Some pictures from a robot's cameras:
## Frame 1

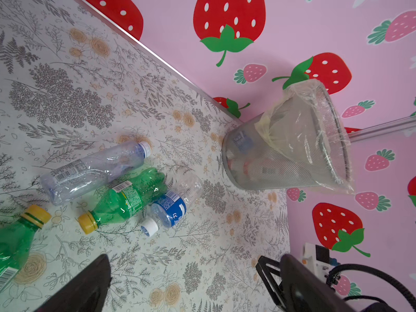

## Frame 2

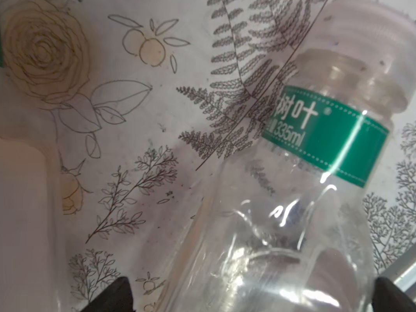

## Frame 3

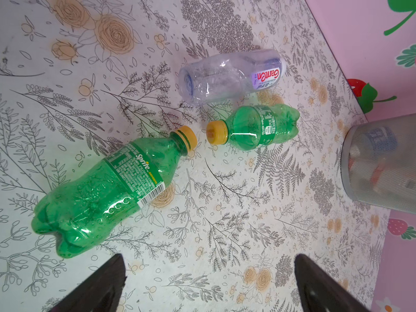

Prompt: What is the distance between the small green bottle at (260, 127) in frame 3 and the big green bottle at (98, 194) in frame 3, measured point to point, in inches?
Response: The distance of the small green bottle at (260, 127) in frame 3 from the big green bottle at (98, 194) in frame 3 is about 8 inches.

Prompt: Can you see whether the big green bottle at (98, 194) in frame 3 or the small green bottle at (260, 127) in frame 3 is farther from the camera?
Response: When the big green bottle at (98, 194) in frame 3 and the small green bottle at (260, 127) in frame 3 are compared by camera distance, the farther is the small green bottle.

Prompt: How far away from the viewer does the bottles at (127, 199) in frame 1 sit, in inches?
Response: The camera is separated from the bottles at (127, 199) in frame 1 by 11 inches.

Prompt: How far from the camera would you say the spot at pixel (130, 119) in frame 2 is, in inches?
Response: The distance between the lens and the spot at pixel (130, 119) in frame 2 is 5 inches.

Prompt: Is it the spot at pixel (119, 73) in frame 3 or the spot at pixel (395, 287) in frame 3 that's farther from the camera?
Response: Of the two, the spot at pixel (119, 73) in frame 3 and the spot at pixel (395, 287) in frame 3, the farther is the spot at pixel (395, 287) in frame 3.

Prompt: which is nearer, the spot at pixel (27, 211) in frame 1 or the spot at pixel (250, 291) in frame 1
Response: Between the spot at pixel (27, 211) in frame 1 and the spot at pixel (250, 291) in frame 1, the one that comes first in depth is the spot at pixel (27, 211) in frame 1.

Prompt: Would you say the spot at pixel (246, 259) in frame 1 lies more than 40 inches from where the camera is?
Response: No.

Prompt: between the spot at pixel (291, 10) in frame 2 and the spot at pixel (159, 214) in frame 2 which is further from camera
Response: Of the spot at pixel (291, 10) in frame 2 and the spot at pixel (159, 214) in frame 2, the one with the larger depth is the spot at pixel (159, 214) in frame 2.

